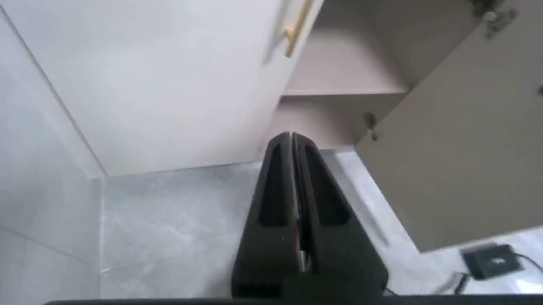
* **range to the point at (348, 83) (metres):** 0.651
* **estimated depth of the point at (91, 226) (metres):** 0.666
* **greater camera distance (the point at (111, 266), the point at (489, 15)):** point at (111, 266)
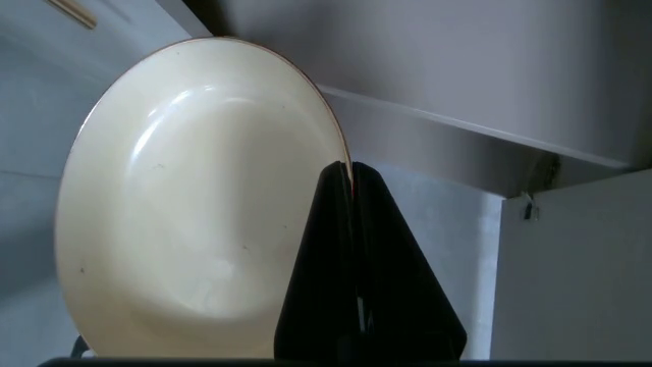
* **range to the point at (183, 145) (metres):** 0.182
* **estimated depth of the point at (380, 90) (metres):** 0.334
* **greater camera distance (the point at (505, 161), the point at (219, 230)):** point at (505, 161)
